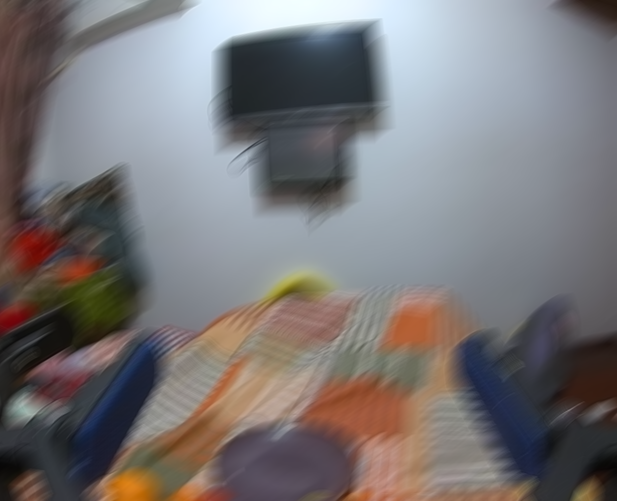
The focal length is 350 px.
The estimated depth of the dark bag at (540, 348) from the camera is 4 ft.
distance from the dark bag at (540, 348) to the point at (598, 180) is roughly 3 ft
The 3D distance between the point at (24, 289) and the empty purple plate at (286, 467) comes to 6 ft.
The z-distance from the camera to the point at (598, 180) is 4 ft.
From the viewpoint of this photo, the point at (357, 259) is 5 ft away.
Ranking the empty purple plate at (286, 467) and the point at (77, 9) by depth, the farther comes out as the point at (77, 9).
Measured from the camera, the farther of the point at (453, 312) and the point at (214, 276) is the point at (214, 276).
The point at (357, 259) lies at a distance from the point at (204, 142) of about 3 ft.
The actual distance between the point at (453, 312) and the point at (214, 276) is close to 4 ft.
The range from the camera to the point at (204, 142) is 5 ft.
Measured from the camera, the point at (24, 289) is 4 ft away.
